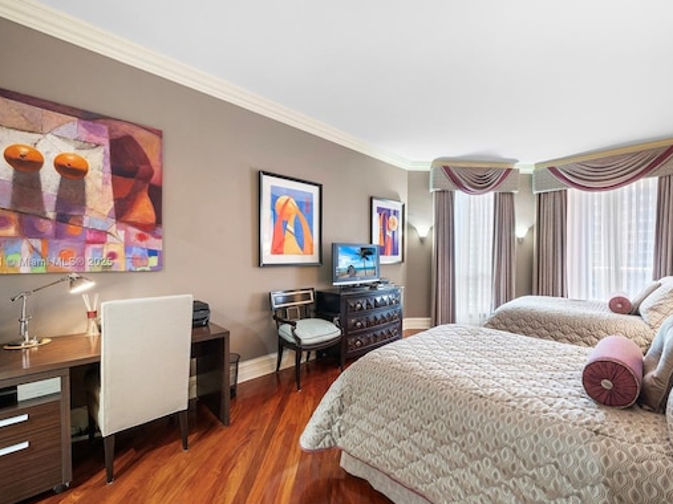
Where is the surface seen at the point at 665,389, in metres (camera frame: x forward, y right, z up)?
(1.01, 1.25, -0.52)

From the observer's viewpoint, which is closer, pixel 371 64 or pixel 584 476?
pixel 584 476

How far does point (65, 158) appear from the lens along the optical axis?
225 centimetres

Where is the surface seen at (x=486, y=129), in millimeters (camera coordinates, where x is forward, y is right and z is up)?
(3497, 1792, 1440)

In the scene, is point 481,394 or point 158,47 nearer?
point 481,394

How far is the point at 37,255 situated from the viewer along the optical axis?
84.3 inches

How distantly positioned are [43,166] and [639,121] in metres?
5.28

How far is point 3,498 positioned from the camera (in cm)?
158

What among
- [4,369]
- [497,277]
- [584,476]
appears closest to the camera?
[584,476]

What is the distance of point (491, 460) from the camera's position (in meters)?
1.12

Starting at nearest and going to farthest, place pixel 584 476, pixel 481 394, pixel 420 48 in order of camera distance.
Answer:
pixel 584 476 < pixel 481 394 < pixel 420 48

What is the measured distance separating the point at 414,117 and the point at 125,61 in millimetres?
2520

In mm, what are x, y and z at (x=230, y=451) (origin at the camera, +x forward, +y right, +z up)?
(2007, -658, -1281)

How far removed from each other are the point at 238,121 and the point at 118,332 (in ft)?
6.86

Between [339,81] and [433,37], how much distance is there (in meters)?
0.88

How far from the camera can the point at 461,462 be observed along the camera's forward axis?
120cm

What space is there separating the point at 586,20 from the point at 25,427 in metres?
3.83

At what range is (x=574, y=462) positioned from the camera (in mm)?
922

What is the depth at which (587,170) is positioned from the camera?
4.07 m

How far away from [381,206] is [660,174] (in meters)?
3.56

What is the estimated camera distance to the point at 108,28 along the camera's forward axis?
230 cm

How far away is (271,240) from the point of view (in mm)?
3240

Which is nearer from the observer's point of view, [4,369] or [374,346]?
[4,369]
